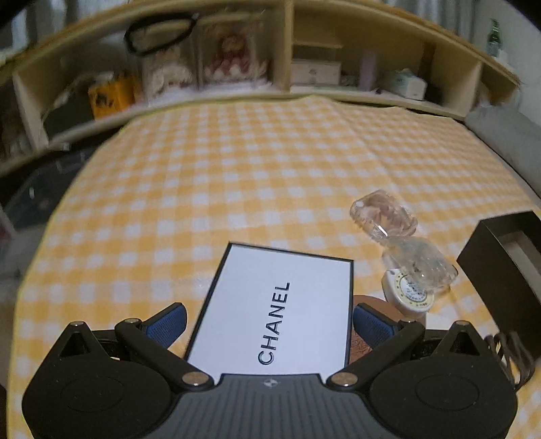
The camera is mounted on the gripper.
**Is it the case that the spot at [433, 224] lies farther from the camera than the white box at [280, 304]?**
yes

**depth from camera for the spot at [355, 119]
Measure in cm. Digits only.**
48.5

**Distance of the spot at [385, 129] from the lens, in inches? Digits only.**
18.6

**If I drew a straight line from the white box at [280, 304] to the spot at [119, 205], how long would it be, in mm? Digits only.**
246

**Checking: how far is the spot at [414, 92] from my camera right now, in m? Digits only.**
0.610

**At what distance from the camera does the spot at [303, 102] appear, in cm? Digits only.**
50.6

